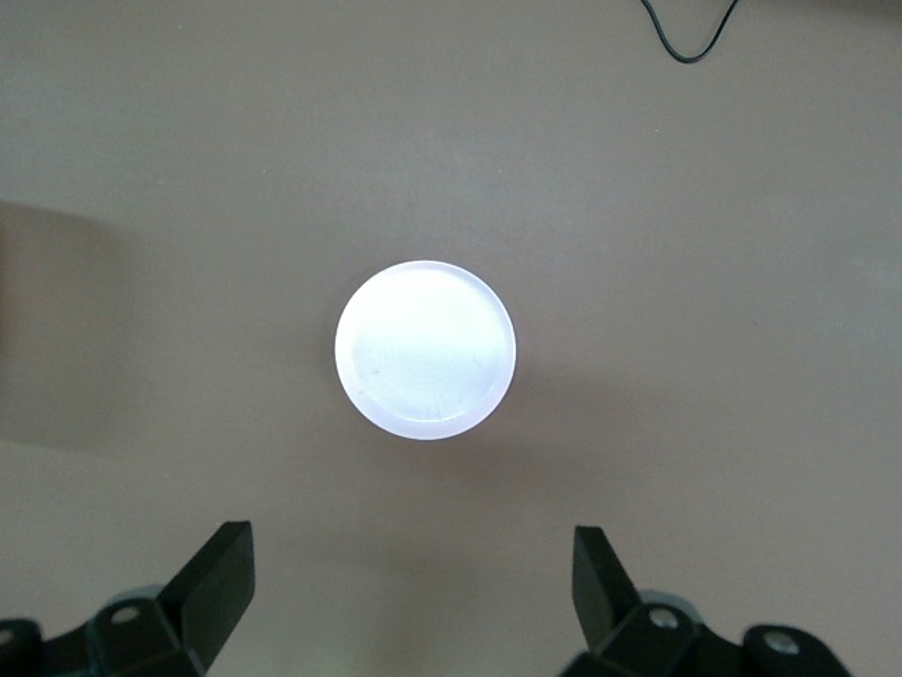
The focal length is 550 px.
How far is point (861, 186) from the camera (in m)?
0.55
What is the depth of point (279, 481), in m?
0.60
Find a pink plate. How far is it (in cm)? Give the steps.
Position in the image: (424, 350)
Opposite edges: (334, 350), (516, 350)
Span in the image = 516 - 334 = 182 px
True span ≈ 18.8 cm
Depth = focal length · true span / span in the image = 550 · 18.8 / 182 = 56.8 cm
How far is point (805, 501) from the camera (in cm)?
59.0
